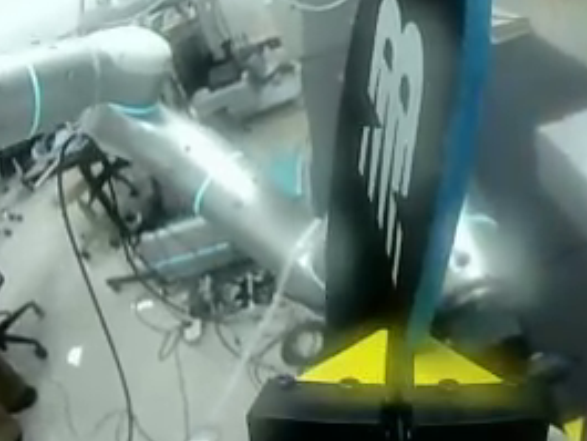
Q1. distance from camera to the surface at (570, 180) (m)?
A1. 0.562 metres

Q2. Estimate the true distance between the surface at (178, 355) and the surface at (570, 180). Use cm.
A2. 162.7 centimetres

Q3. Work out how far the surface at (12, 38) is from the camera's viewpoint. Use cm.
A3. 402.0 centimetres

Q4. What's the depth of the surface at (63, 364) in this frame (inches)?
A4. 81.0 inches

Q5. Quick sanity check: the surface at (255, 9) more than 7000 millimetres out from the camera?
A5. Nope

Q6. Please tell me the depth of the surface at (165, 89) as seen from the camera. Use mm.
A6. 609 millimetres

